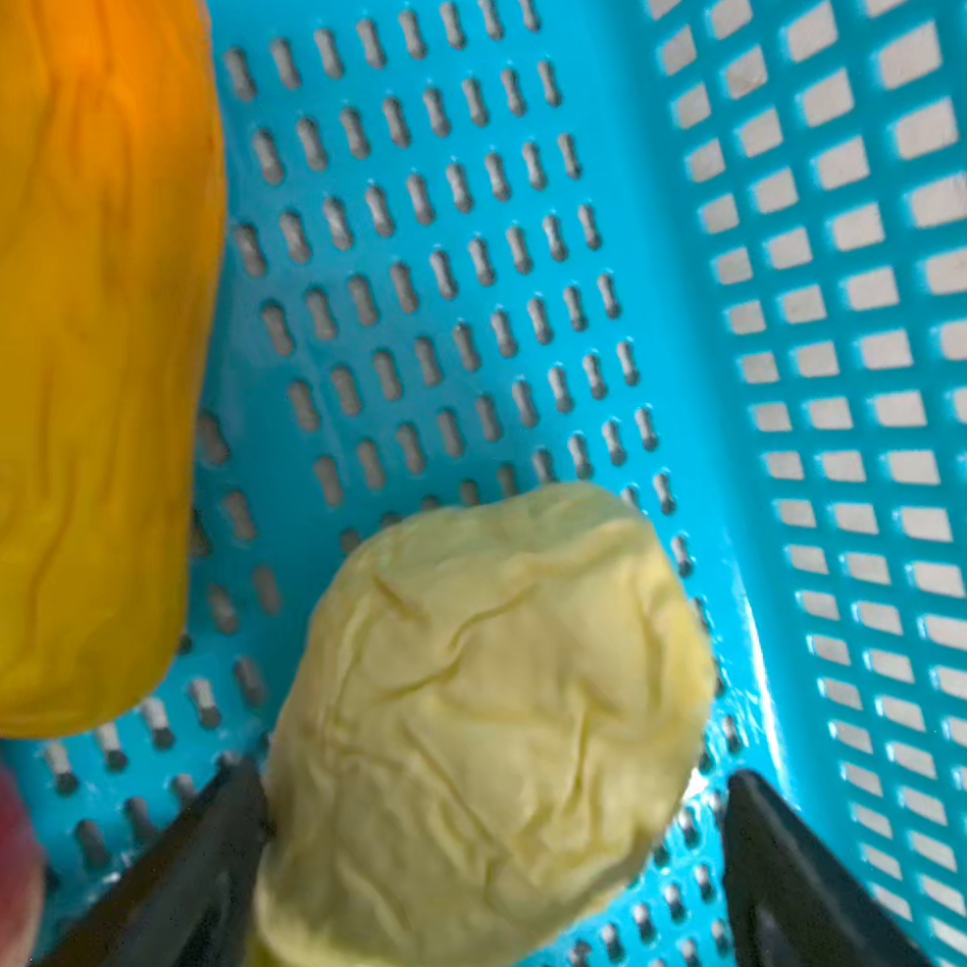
Is the gripper currently to the right of the slotted teal plastic basket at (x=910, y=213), so that it must move left? (Y/N)
N
How much approach distance remains between the fingertips and the slotted teal plastic basket?
0.05 m
The gripper tips — how far from the wrinkled oval lemon at (x=498, y=703)?
0.02 m
